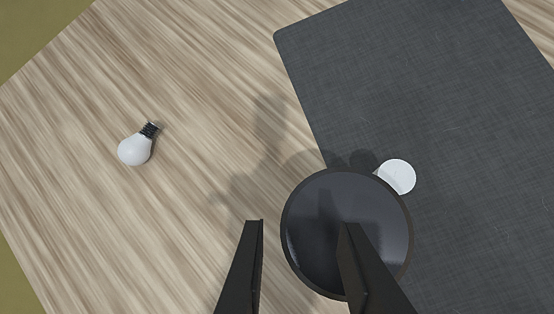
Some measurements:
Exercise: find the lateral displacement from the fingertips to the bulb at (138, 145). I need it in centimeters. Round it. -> Left: 16 centimeters
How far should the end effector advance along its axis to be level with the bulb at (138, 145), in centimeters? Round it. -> 17 centimeters
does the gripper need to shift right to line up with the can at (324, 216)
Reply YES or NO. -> YES
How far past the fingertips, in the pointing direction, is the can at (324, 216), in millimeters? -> 39 millimeters
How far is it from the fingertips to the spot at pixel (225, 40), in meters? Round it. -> 0.29 meters
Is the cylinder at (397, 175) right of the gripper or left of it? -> Right
